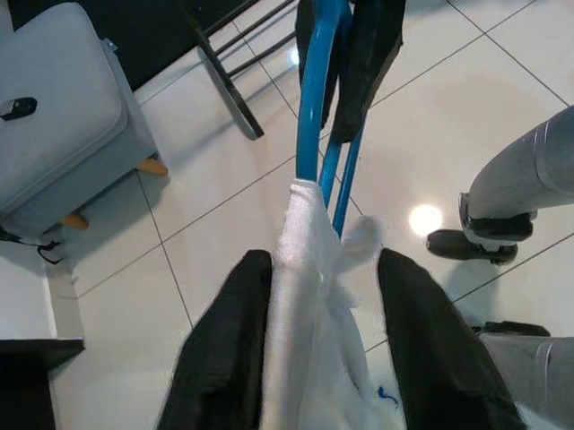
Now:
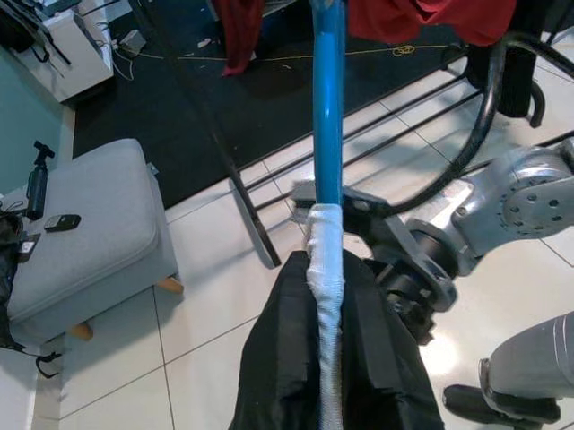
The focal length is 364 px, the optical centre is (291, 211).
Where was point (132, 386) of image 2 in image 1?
[135, 264]
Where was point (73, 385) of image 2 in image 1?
[81, 269]
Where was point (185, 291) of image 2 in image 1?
[169, 173]
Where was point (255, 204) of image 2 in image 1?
[227, 70]
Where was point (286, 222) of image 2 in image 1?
[264, 89]
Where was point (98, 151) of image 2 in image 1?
[36, 22]
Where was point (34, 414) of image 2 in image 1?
[51, 294]
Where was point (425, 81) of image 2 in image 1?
out of view
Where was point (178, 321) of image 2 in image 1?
[168, 201]
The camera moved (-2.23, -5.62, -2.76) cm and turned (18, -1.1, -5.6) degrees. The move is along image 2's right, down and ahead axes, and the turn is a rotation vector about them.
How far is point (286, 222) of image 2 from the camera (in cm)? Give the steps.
In image 1: (264, 89)
Lens distortion: small
Without the rotation = (264, 89) rotated by (-18, 1.1, 5.6) degrees = (278, 206)
Parallax in y = 206 - 222 = -16 px
Pixels from centre = 206 - 211 = -5 px
Depth = (focal length × move down - pixels from centre × move ahead) / parallax = (364 × (-5.62) - (-5) × (-2.76)) / (-16) = (-2045.68 - 13.8) / (-16) = -2059.48 / (-16) = 128.7 cm
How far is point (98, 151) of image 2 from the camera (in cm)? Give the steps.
In image 1: (36, 22)
Lens distortion: small
Without the rotation = (36, 22) rotated by (-18, 1.1, 5.6) degrees = (85, 132)
Parallax in y = 132 - 151 = -19 px
Pixels from centre = 132 - 211 = -79 px
Depth = (focal length × move down - pixels from centre × move ahead) / parallax = (364 × (-5.62) - (-79) × (-2.76)) / (-19) = (-2045.68 - 218.04) / (-19) = -2263.72 / (-19) = 119.1 cm
